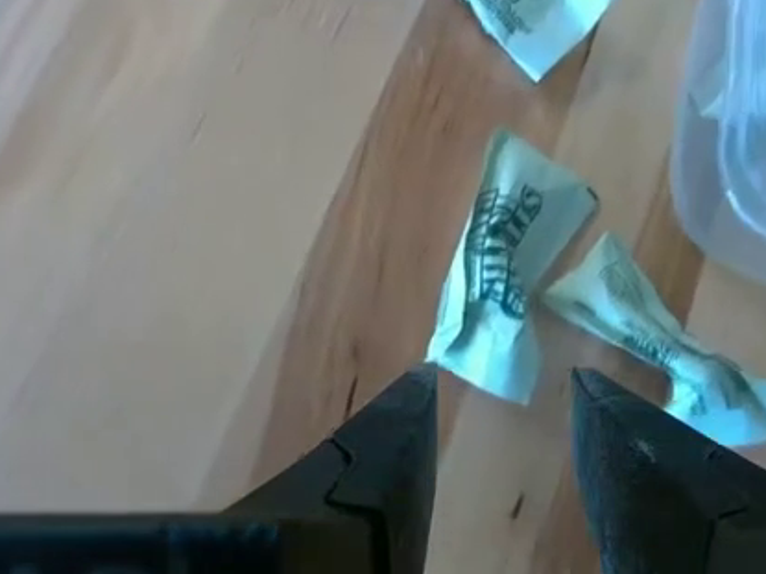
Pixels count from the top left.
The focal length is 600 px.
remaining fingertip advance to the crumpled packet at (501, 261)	2.6 cm
